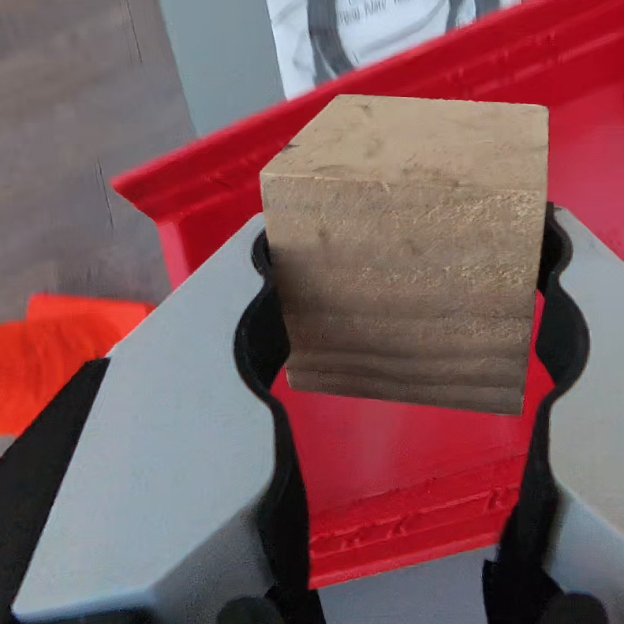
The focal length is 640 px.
Which of point (89, 191) and point (182, 304) is at the greater distance from the camera? Format: JSON
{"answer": "point (89, 191)"}
how far away is point (293, 283) from the camera in this shot
Give it in centimeters. Format: JSON
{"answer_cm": 12.4}
How far back from the lens is point (591, 371) (centimeters)? Format: JSON
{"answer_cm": 8.3}
How far is point (186, 420) from where the picture was taken (centimeters)? Format: JSON
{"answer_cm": 8.6}
Work out how far point (96, 420) is from the camera's viewpoint. Give it in centimeters. Format: JSON
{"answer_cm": 8.8}
